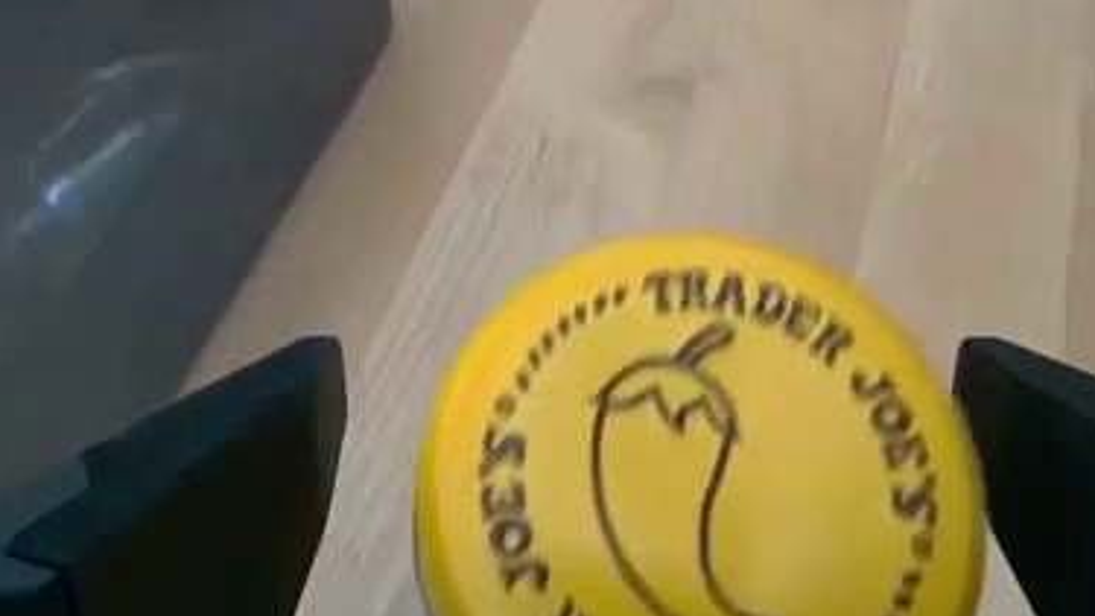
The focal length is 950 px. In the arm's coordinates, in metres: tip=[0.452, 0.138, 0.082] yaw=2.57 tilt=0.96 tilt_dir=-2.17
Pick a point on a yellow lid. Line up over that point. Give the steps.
Yellow lid: pixel (699, 491)
Where the gripper would land: (646, 393)
Offset right in the picture ≈ 0.001 m
Offset up in the picture ≈ -0.021 m
Picture right, in the arm's axes = (cos(yaw), sin(yaw)) = (cos(2.57), sin(2.57)) = (-0.841, 0.541)
Picture up, in the arm's axes = (-sin(yaw), cos(yaw)) = (-0.541, -0.841)
Move = offset right · picture right + offset up · picture up = 0.001 · (-0.841, 0.541) + (-0.021) · (-0.541, -0.841) = (0.011, 0.018) m
Goal = tip + move = (0.452, 0.138) + (0.011, 0.018) = (0.463, 0.156) m
Length of the move = √(0.011² + 0.018²) = 0.021 m
Already lined up (within 0.02 m)? 0.021 ≥ 0.02, so no
